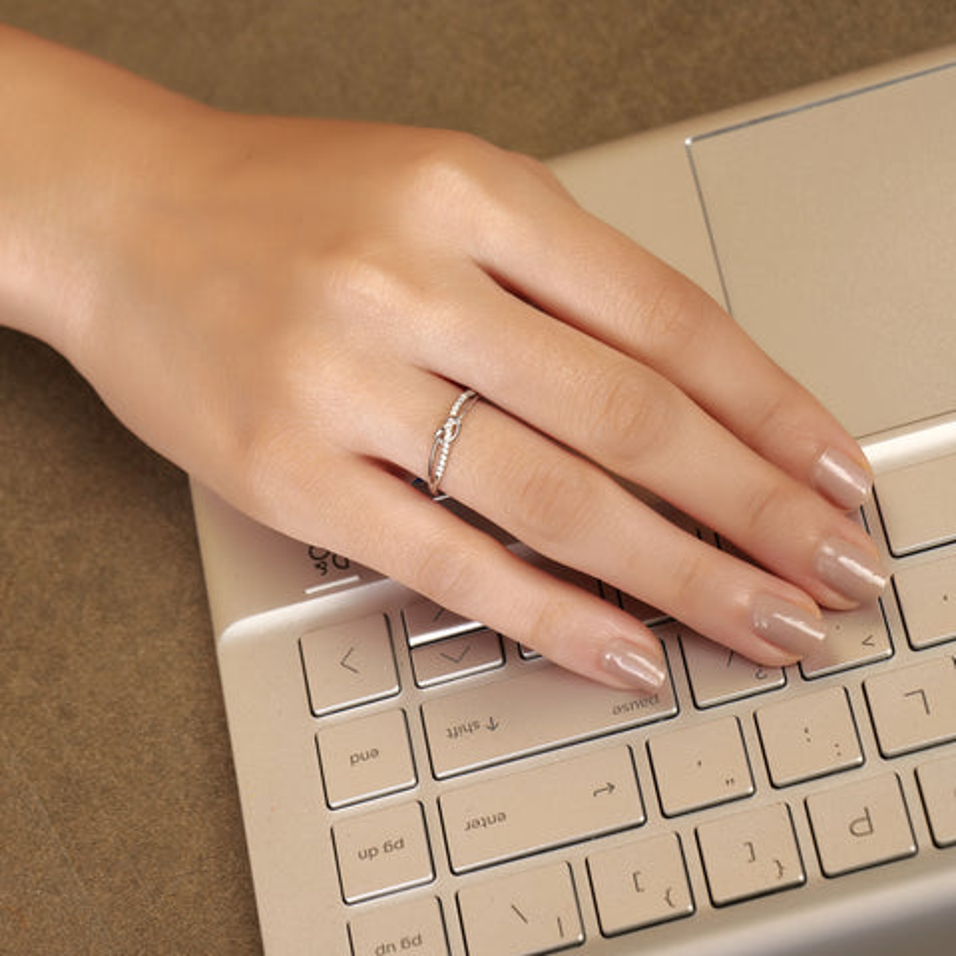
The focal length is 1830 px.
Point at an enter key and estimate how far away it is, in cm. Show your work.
Pixel: (540, 809)
Endpoints: (447, 835), (636, 781)
Apparent span = sqrt((636 - 447)^2 + (835 - 781)^2) = 197 px
Real span ≈ 3.2 cm
Depth = focal length * real span / apparent span = 1830 * 3.2 / 197 = 29.7 cm
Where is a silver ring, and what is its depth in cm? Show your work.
Pixel: (447, 439)
Endpoints: (429, 492), (469, 389)
Apparent span = sqrt((469 - 429)^2 + (492 - 389)^2) = 110 px
Real span ≈ 1.9 cm
Depth = focal length * real span / apparent span = 1830 * 1.9 / 110 = 31.6 cm
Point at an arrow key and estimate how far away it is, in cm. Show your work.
Pixel: (349, 664)
Endpoints: (309, 694), (389, 634)
Apparent span = sqrt((389 - 309)^2 + (694 - 634)^2) = 100 px
Real span ≈ 1.7 cm
Depth = focal length * real span / apparent span = 1830 * 1.7 / 100 = 31.1 cm
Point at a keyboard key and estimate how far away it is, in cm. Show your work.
Pixel: (530, 717)
Endpoints: (427, 733), (672, 694)
Apparent span = sqrt((672 - 427)^2 + (733 - 694)^2) = 248 px
Real span ≈ 4.1 cm
Depth = focal length * real span / apparent span = 1830 * 4.1 / 248 = 30.3 cm
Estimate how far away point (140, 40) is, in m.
0.38
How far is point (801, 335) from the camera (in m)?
0.32
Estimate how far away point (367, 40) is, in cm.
37.3
